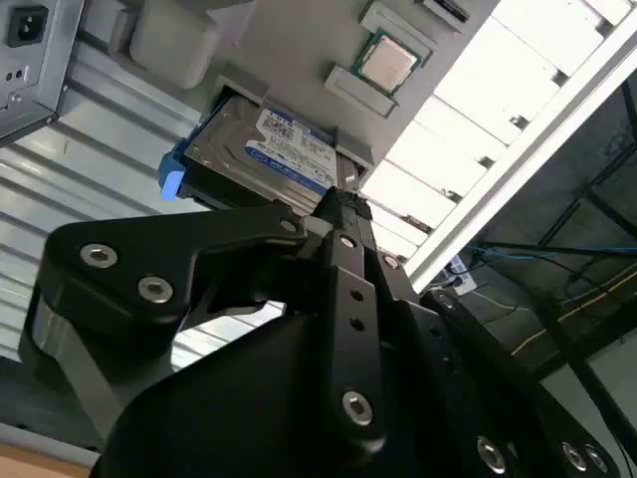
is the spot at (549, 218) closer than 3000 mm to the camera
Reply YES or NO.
YES
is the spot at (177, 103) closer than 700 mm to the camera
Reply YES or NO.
YES
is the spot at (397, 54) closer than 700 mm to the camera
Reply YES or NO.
YES
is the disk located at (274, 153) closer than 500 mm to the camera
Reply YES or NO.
YES
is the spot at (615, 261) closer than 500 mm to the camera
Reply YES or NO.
NO
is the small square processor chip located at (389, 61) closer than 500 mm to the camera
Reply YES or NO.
YES
